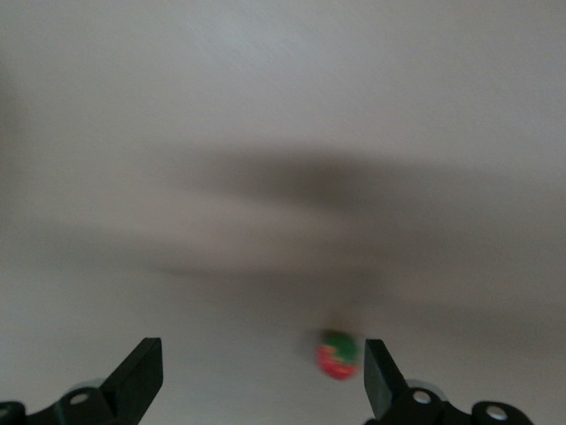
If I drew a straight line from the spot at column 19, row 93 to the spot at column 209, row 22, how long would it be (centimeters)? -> 13.1 cm
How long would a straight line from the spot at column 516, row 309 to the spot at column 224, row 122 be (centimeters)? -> 25.1 cm
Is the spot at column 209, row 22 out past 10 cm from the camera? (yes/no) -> yes
